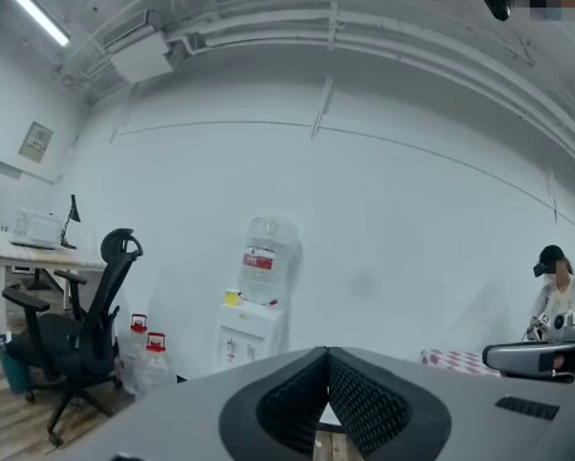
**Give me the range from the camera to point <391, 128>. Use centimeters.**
about 126.6 centimeters

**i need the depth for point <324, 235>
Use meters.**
about 1.168 meters

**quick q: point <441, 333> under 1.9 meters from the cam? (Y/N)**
Y

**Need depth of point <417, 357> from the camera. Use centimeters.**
about 84.7 centimeters

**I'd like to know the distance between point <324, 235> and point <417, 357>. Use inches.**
about 39.3 inches

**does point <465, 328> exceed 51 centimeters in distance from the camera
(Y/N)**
Y

